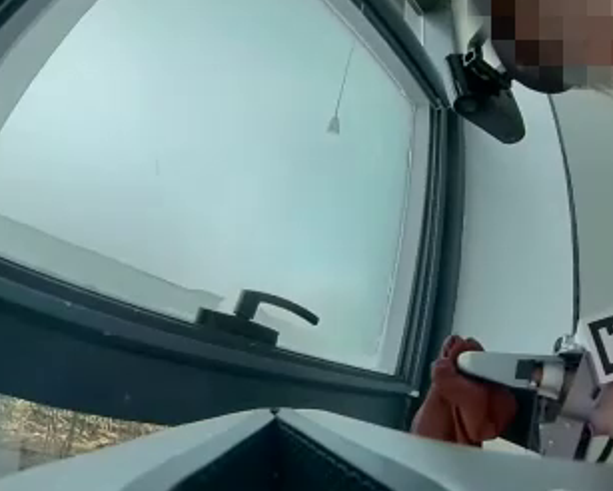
(1) The cloth at (448, 398) and the spot at pixel (230, 204): which is further from the camera? Reply in plain English.
Solution: The spot at pixel (230, 204) lies farther out.
(2) In the actual world, the spot at pixel (480, 236) is how far from the cloth at (448, 398)? Reply in plain English.
Solution: 512 mm or so.
(3) Kindly provide the distance between the spot at pixel (350, 308) and the spot at pixel (544, 248). Reply in plain English.
Solution: Estimated: 447 mm.
